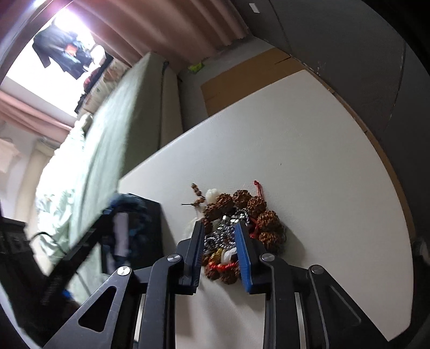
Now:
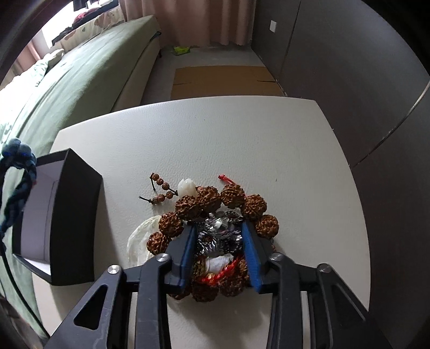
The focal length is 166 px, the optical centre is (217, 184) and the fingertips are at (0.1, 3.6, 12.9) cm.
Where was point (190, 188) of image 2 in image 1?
[213, 196]
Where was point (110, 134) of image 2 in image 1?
[156, 171]
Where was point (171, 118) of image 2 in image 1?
[195, 144]
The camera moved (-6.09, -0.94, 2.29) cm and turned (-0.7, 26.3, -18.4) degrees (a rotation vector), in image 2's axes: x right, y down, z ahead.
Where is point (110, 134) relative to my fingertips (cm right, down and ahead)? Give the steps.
Same point in image 1: (156, 171)
Lens distortion: too large to triangulate
Depth by eye ≈ 18.2 cm
Right of the camera ≈ -14.3 cm
Down from the camera ≈ -6.6 cm
From the fingertips = (right, down, depth) - fingertips = (-14.3, -6.6, 18.2) - (0.1, 3.6, 12.9) = (-14.4, -10.2, 5.3) cm
Would the fingertips close on that exact spot? no
